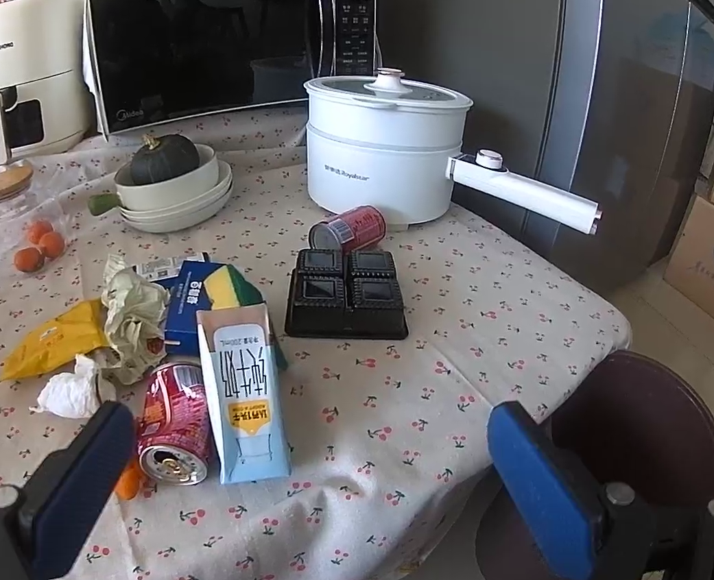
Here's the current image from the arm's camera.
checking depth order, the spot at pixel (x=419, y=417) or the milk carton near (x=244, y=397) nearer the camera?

I'd say the milk carton near (x=244, y=397).

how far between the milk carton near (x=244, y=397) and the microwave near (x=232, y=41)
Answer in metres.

It's about 0.522 metres.

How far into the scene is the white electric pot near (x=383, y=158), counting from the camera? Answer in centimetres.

Roughly 49.7 centimetres from the viewpoint.

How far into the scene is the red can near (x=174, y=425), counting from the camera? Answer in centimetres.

That's 26.9 centimetres.

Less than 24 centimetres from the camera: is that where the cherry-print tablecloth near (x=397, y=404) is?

no

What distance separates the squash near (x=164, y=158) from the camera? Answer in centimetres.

It's 49.7 centimetres away.

